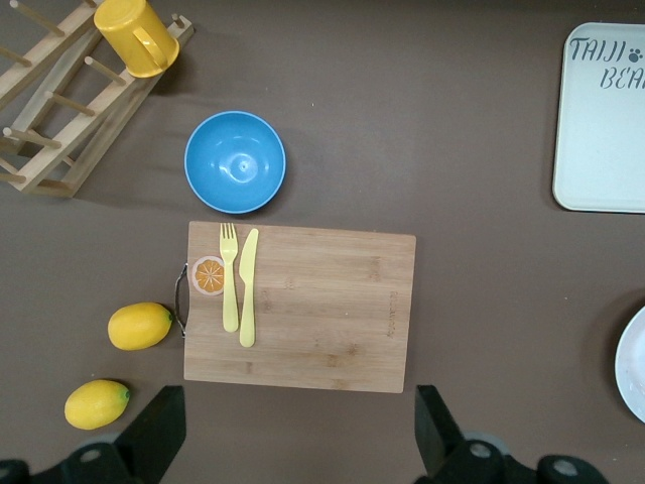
Q1. Estimate the distance from the camera to pixel [554, 339]. I need it in meters. A rough figure will do.
A1. The distance from the camera to pixel [554, 339] is 0.59 metres.

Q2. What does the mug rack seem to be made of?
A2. Light-coloured wood

Q3. Estimate depth: pixel [283, 275]. I need it in meters. A rough figure will do.
A3. Looking through the camera, pixel [283, 275] is about 0.57 metres away.

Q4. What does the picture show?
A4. A robot gripper's view of a brownish-grey table with a cutting board, a yellow fork and knife, a blue bowl, two lemons, a yellow mug on a rack, a white tray and part of a white dish.

Q5. Along the viewing direction, how far away is pixel [622, 357]? I need it in meters. A rough figure will do.
A5. The depth of pixel [622, 357] is 0.57 metres.

